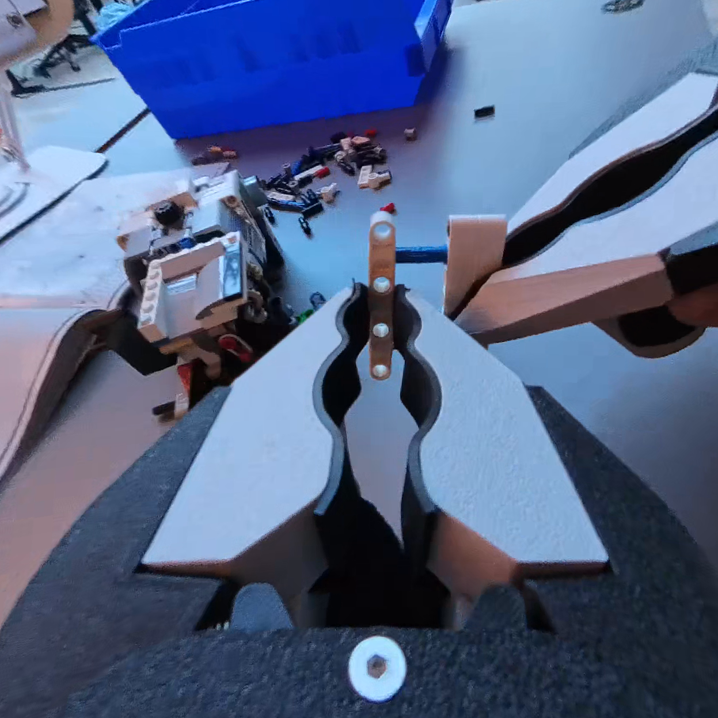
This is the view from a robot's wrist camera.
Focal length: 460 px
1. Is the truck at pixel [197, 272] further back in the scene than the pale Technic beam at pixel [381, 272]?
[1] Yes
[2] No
1
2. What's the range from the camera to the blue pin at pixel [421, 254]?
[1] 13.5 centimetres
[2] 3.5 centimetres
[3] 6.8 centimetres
1
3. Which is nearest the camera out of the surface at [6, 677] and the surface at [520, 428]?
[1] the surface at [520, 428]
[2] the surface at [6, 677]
2
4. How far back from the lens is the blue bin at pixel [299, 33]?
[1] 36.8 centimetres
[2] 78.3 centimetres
1
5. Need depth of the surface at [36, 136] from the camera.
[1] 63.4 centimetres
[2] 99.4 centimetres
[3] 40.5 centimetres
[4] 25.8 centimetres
1
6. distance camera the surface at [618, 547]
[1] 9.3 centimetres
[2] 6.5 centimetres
2
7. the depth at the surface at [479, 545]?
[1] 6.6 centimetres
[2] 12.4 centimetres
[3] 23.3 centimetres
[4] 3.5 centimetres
1
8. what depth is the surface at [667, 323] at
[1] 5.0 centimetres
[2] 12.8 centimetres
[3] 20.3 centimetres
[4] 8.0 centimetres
2
